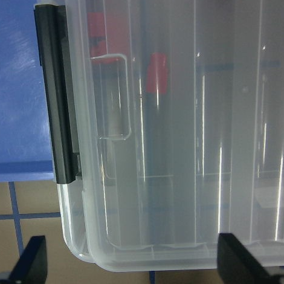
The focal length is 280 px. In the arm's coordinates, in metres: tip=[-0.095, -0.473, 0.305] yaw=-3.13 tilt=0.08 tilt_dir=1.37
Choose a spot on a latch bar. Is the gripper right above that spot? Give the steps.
Latch bar: at (54, 97)
Where the gripper would land: (120, 138)
Gap right in the image ~ -0.067 m
Gap up in the image ~ 0.077 m
Image right, in the arm's axes = (cos(yaw), sin(yaw)) = (cos(-3.13), sin(-3.13)) = (-1.000, -0.012)
Image up, in the arm's axes = (-sin(yaw), cos(yaw)) = (0.012, -1.000)
Move = gap right * image right + gap up * image up = -0.067 * (-1.000, -0.012) + 0.077 * (0.012, -1.000) = (0.068, -0.076) m
Goal = tip + move = (-0.095, -0.473) + (0.068, -0.076) = (-0.027, -0.549) m
Length of the move = sqrt(0.068**2 + (-0.076)**2) = 0.102 m
Lined up (within 0.02 m)? 0.102 >= 0.02, so no
